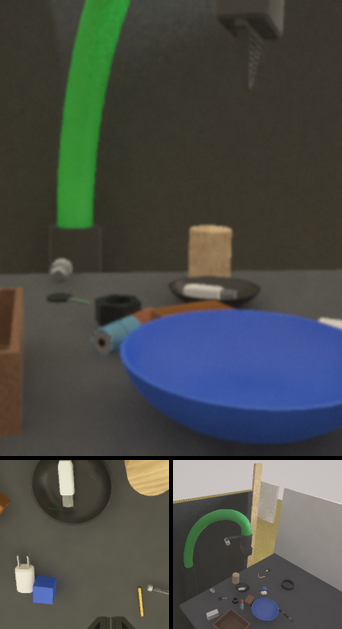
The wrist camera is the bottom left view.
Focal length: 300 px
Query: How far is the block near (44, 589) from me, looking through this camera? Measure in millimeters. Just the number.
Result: 396
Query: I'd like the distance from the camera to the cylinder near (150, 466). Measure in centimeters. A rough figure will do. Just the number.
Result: 27
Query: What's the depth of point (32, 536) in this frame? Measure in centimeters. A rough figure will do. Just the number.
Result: 39
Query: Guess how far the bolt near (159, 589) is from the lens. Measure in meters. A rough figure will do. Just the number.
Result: 0.40
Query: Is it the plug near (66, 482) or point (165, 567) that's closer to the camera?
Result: plug near (66, 482)
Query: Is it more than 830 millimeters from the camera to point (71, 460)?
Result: no
